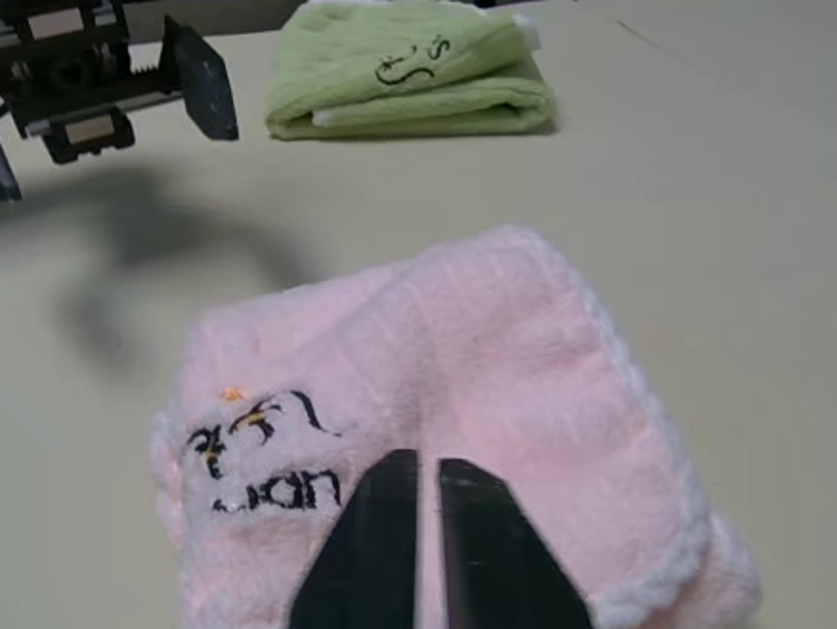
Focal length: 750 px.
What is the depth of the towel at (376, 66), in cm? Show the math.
Real size ≈ 16.0 cm
Edge pixels: (275, 68), (532, 63)
Size in pixels = √((532 - 275)² + (68 - 63)²) = 257 px
Distance from the camera = focal length · real size / size in pixels = 750 · 16.0 / 257 = 46.7 cm
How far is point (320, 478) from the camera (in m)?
0.180
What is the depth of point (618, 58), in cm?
57.3
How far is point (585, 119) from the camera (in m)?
0.480
